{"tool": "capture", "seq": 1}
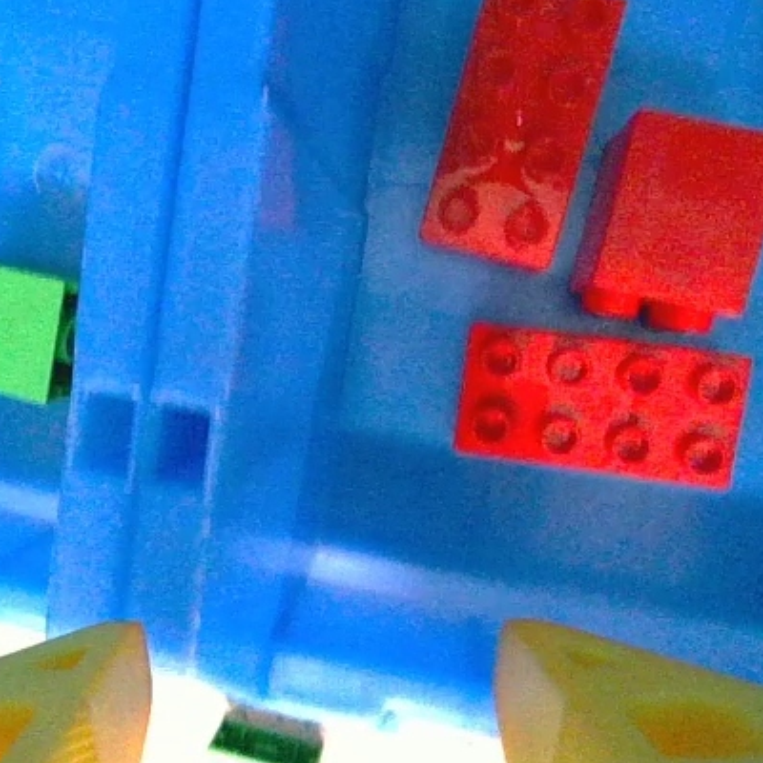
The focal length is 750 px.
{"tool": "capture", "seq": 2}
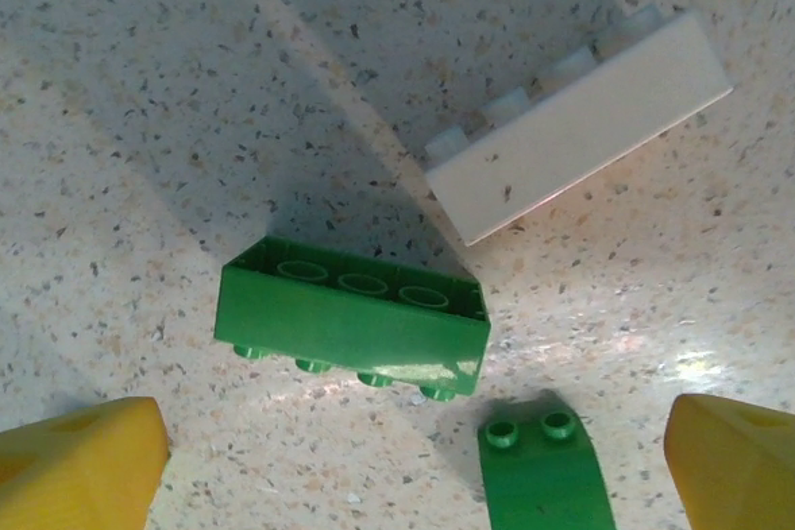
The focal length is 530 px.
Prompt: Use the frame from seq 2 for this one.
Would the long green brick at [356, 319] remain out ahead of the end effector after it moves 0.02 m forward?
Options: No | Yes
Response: Yes

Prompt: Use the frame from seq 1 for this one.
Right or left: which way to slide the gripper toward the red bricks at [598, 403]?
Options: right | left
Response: right

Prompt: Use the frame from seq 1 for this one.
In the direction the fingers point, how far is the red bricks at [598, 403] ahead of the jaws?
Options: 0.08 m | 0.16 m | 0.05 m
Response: 0.08 m

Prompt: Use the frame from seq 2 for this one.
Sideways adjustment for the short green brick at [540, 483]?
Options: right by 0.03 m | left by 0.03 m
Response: right by 0.03 m

